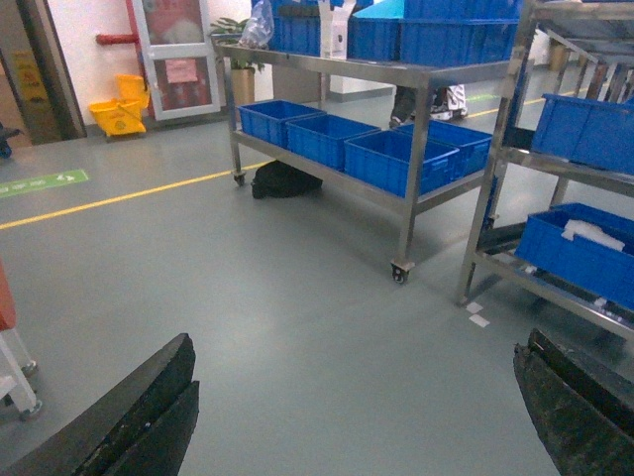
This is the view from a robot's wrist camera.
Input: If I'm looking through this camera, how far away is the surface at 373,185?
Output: That's 180 centimeters.
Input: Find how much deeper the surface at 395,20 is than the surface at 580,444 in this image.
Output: Close to 162 centimeters.
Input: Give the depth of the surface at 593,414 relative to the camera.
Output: It's roughly 8 centimeters from the lens.
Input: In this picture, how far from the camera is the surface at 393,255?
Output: I'd estimate 201 centimeters.
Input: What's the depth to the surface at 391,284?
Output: 181 centimeters, roughly.
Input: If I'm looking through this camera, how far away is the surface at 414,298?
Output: It's 172 centimeters away.
